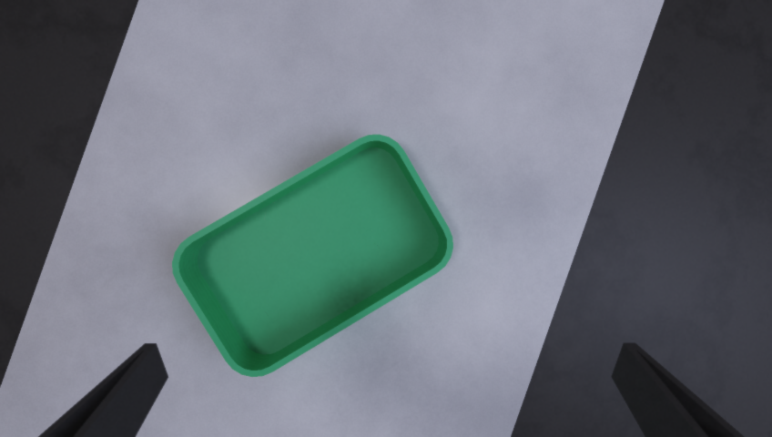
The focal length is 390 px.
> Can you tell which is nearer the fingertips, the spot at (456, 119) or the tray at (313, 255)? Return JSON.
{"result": "tray"}
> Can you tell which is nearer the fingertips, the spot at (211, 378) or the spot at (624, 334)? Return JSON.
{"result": "spot at (211, 378)"}
